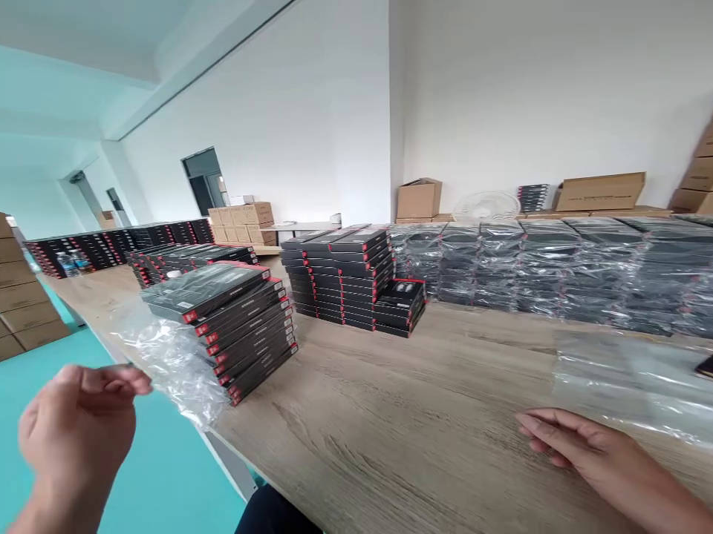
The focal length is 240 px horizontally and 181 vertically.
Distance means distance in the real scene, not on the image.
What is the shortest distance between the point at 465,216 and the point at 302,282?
140.0 cm

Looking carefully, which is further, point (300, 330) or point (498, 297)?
point (498, 297)

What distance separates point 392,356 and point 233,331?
0.338 metres

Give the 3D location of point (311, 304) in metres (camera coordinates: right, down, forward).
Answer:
(-0.125, 0.137, 0.645)

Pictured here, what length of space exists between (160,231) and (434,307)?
185.2 centimetres

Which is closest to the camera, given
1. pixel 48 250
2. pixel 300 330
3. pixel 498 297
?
pixel 300 330

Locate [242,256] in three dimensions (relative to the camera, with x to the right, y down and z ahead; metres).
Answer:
(-0.373, -0.045, 0.715)

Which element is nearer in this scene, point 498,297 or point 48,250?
point 498,297

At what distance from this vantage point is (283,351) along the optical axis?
0.474 metres

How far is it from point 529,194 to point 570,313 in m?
2.047

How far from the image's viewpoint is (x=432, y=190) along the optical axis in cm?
229.6

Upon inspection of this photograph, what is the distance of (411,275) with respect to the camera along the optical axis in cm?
75.5

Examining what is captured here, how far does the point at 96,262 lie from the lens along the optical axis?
135.8 centimetres

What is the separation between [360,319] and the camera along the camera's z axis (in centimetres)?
61.3

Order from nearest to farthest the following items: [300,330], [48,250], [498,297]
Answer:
[300,330]
[498,297]
[48,250]

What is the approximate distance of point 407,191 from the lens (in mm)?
2343

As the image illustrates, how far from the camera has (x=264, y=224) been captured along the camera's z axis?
139.00 inches

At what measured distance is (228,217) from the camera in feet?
11.534

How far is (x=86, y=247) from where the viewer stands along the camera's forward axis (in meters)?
1.274

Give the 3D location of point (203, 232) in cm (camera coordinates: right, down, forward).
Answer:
(-131.4, -40.3, 179.5)

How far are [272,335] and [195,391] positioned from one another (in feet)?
0.520

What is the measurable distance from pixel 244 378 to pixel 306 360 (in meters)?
0.146
